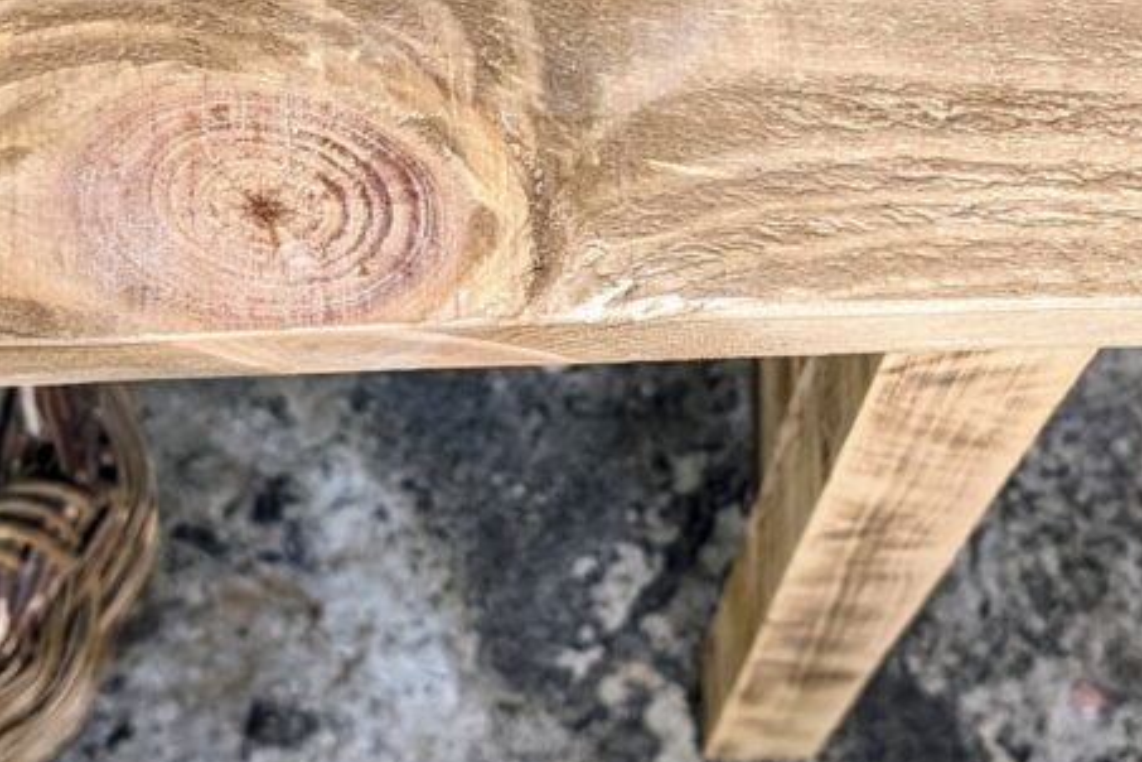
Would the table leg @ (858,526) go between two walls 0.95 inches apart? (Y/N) N.
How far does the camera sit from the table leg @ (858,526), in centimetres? Around 105.5 centimetres.
